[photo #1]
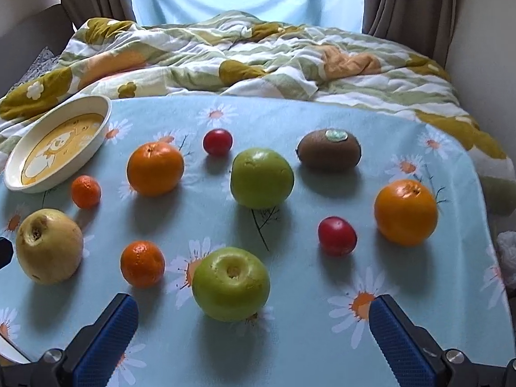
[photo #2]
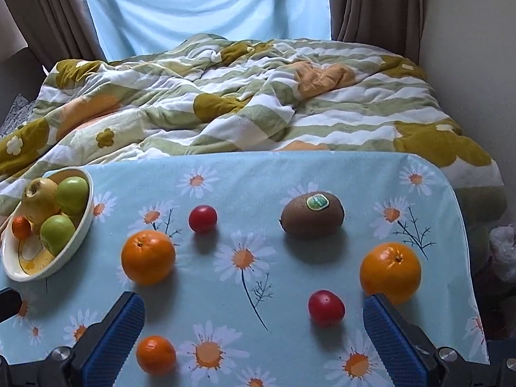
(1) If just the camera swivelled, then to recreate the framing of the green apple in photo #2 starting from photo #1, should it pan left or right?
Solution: right
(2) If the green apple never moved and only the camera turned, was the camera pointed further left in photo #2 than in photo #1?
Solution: no
